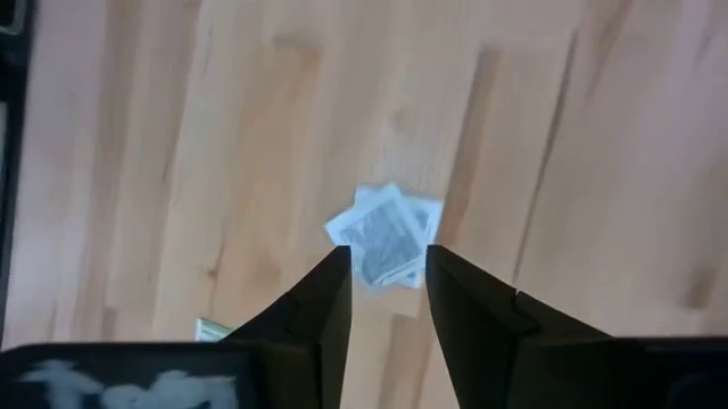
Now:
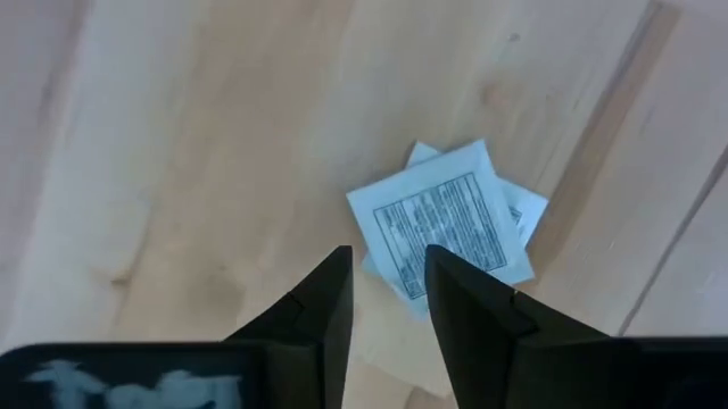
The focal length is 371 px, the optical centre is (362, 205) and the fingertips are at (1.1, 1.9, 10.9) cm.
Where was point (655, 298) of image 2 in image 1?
[528, 255]
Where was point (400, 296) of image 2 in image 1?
[363, 283]
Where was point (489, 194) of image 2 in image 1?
[404, 212]
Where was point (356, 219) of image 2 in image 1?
[331, 239]
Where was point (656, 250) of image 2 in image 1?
[520, 222]
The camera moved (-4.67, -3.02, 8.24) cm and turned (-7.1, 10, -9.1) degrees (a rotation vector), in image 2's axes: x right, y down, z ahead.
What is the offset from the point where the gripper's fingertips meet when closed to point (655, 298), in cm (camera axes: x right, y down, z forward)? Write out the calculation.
In image 1: (528, 255)
Lens distortion: small
Corrected for the turn = (528, 255) rotated by (7.1, -10, 9.1) degrees = (448, 226)
Disparity in x = 448 - 655 = -207 px
Pixels from centre = 448 - 362 = 86 px
Depth = (focal length · move right - pixels from centre · move ahead) / disparity = (371 · (-4.67) - 86 · 8.24) / (-207) = (-1732.57 - 708.64) / (-207) = -2441.21 / (-207) = 11.8 cm
Right of the camera ≈ 9.5 cm
Down from the camera ≈ 3.0 cm
Offset = (right, down, depth) - fingertips = (9.5, 3.0, 11.8) - (1.1, 1.9, 10.9) = (8.4, 1.1, 0.9) cm
Between the fingers? no
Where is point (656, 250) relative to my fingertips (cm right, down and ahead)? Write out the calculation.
In image 1: (520, 222)
Lens distortion: small
Corrected for the turn = (520, 222) rotated by (7.1, -10, 9.1) degrees = (447, 195)
Disparity in x = 447 - 656 = -209 px
Pixels from centre = 447 - 362 = 85 px
Depth = (focal length · move right - pixels from centre · move ahead) / disparity = (371 · (-4.67) - 85 · 8.24) / (-209) = (-1732.57 - 700.4) / (-209) = -2432.97 / (-209) = 11.6 cm
Right of the camera = (x - centre x) · depth / focal length = (656 - 362) · 11.6 / 371 = 9.2 cm
Down from the camera = (y - centre y) · depth / focal length = (250 - 205) · 11.6 / 371 = 1.4 cm
Offset = (right, down, depth) - fingertips = (9.2, 1.4, 11.6) - (1.1, 1.9, 10.9) = (8.1, -0.5, 0.7) cm
Between the fingers? no
